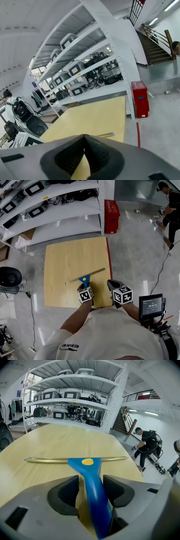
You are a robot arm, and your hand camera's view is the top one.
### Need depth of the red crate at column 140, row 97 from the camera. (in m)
0.830 meters

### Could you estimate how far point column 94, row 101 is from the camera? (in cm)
194.7 centimeters

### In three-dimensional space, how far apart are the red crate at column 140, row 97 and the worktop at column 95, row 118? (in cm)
81.5 centimeters

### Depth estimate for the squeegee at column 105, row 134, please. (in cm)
22.8 centimeters

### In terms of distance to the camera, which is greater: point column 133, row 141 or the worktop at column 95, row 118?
Point column 133, row 141

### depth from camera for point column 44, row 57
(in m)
1.444 meters

